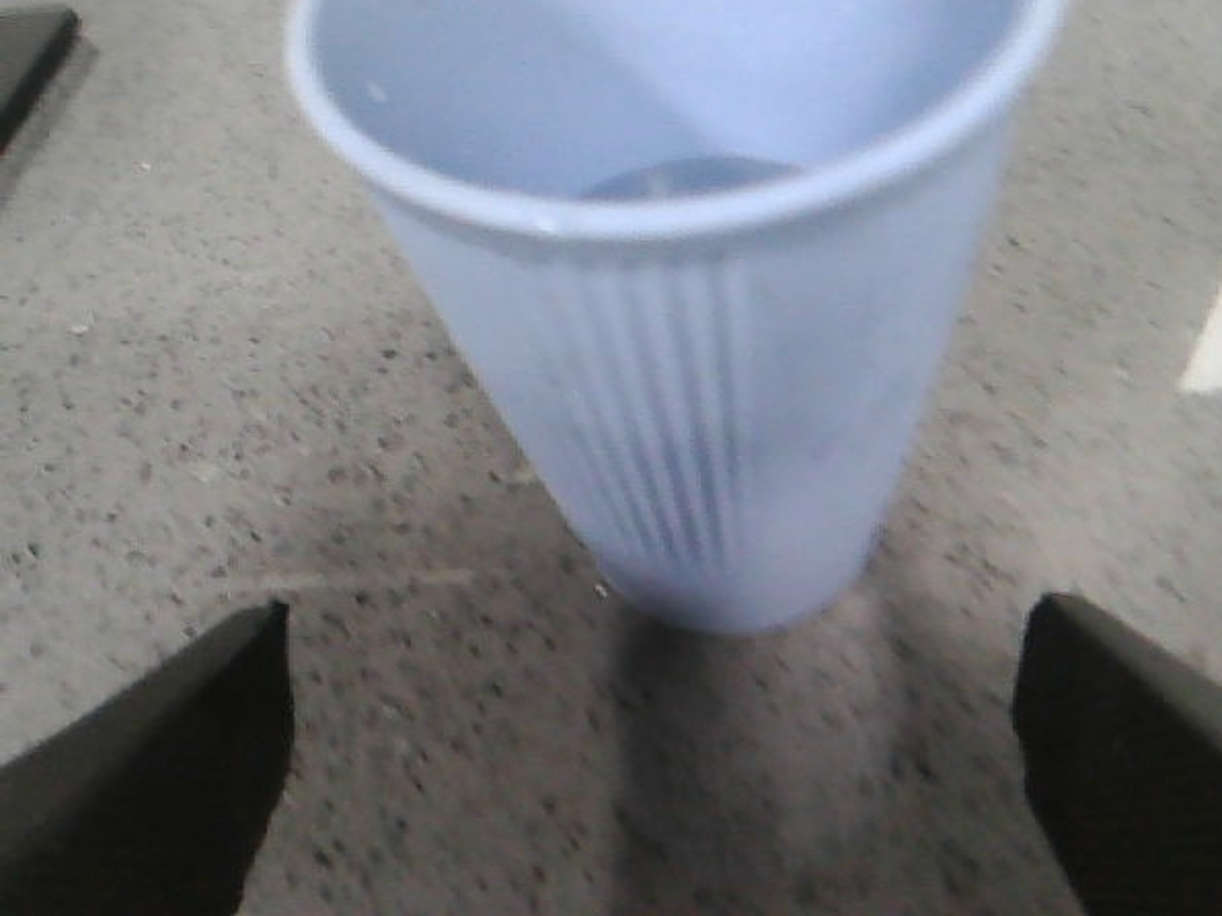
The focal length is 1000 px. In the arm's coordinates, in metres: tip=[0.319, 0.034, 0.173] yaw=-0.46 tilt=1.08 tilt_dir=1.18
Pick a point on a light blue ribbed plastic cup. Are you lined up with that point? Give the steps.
Light blue ribbed plastic cup: pixel (705, 339)
Where the gripper would land if lowered vertically: (718, 822)
Gap right in the image ~ 0.009 m
Gap up in the image ~ 0.016 m
Image right, in the arm's axes = (cos(yaw), sin(yaw)) = (cos(-0.46), sin(-0.46)) = (0.896, -0.444)
Image up, in the arm's axes = (-sin(yaw), cos(yaw)) = (0.444, 0.896)
Move = gap right * image right + gap up * image up = 0.009 * (0.896, -0.444) + 0.016 * (0.444, 0.896) = (0.015, 0.010) m
New position = tip + move = (0.319, 0.034) + (0.015, 0.010) = (0.334, 0.044) m
Length of the move = sqrt(0.015**2 + 0.010**2) = 0.018 m
Lined up (within 0.02 m)? 0.018 < 0.02, so yes
